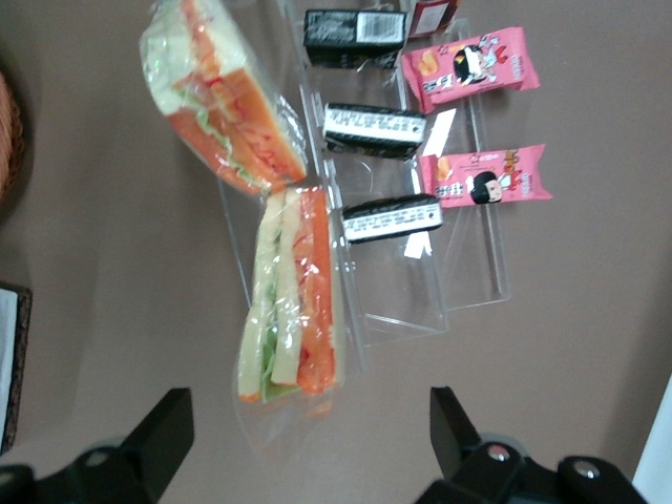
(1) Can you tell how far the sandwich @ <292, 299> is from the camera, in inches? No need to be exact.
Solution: It's 9 inches away.
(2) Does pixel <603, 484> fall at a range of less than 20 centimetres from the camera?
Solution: Yep
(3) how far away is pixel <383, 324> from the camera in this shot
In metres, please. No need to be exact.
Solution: Close to 0.46 metres.
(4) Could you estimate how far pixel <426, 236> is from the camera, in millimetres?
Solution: About 444 millimetres from the camera.
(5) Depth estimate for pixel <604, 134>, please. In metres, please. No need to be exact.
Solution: Around 0.43 metres.
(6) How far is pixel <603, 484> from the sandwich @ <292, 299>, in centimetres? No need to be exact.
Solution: I get 17 centimetres.
